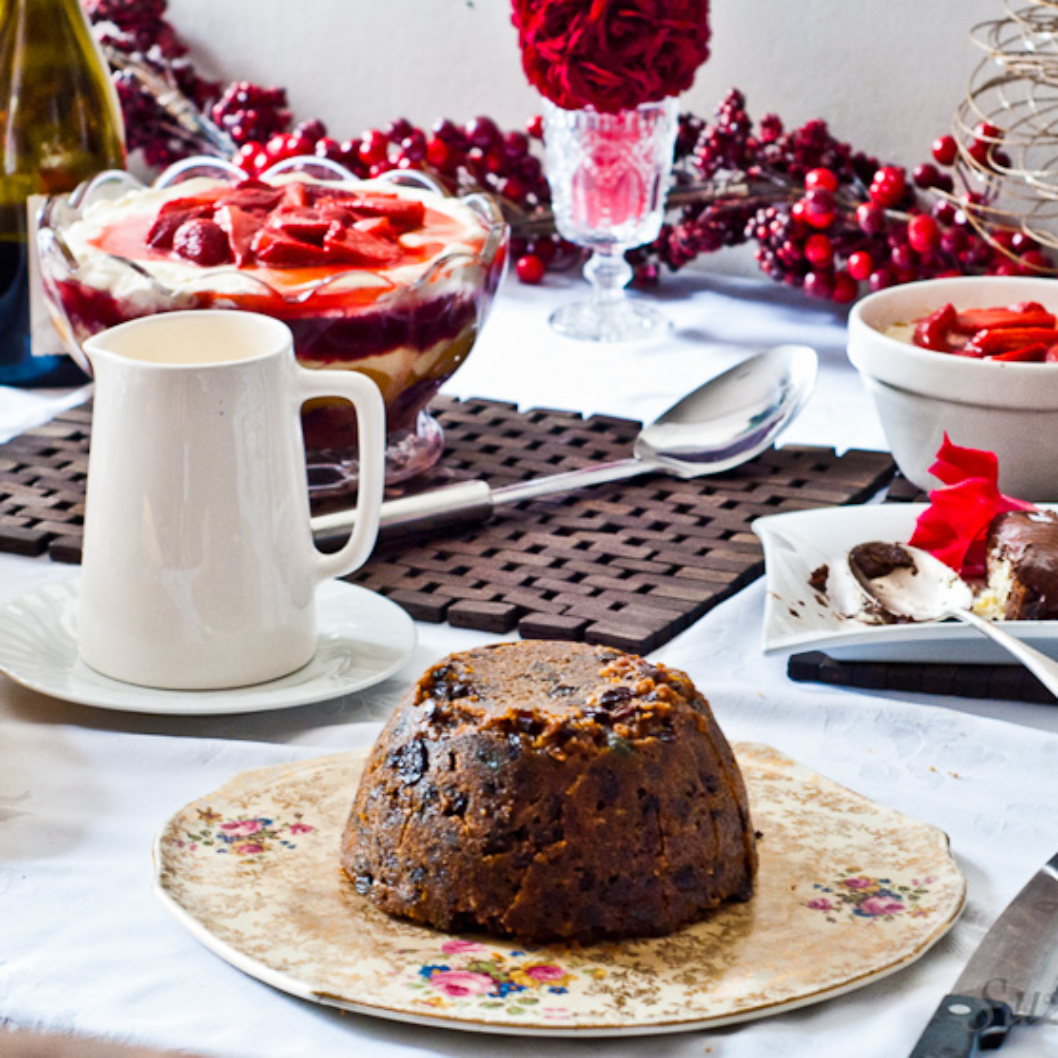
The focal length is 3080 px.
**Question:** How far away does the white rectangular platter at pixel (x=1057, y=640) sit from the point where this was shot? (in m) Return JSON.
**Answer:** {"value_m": 1.19}

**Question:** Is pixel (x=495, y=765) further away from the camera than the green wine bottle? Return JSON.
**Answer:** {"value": false}

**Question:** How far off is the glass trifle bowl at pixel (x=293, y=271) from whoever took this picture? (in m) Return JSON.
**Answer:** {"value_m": 1.37}

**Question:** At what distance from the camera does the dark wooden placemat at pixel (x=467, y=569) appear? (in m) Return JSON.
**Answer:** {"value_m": 1.31}

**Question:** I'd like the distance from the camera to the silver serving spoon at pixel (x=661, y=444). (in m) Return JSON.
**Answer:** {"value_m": 1.43}

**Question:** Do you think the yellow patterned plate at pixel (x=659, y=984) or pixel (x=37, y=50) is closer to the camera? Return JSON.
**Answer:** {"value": "yellow patterned plate at pixel (x=659, y=984)"}

